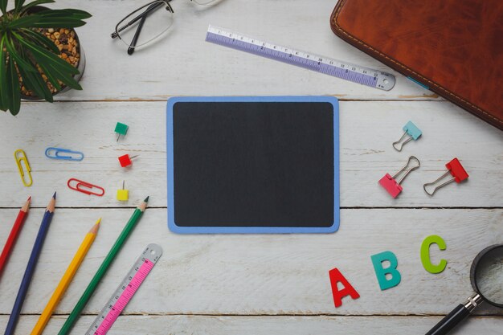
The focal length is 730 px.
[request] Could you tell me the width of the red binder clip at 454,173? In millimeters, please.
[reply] 18 mm.
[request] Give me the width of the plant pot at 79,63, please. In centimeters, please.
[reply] 7 cm.
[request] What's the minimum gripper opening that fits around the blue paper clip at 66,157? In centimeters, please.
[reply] 1 cm.
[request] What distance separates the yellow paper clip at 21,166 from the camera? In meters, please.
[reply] 0.62 m.
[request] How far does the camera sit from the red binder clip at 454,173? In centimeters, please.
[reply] 61 cm.
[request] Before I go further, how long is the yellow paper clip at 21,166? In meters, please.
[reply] 0.03 m.
